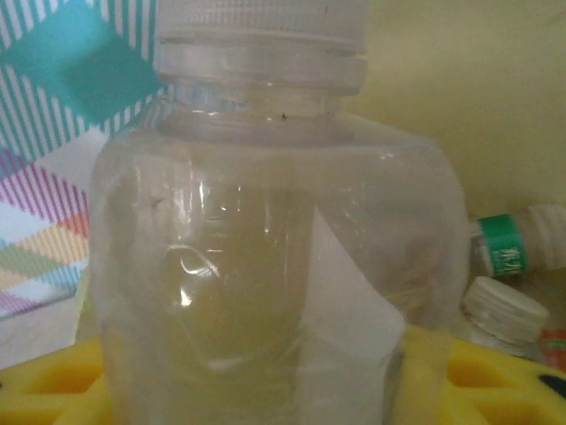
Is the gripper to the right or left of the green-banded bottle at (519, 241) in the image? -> Left
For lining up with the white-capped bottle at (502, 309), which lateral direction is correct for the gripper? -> Right
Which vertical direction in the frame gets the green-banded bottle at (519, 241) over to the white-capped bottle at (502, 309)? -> Down
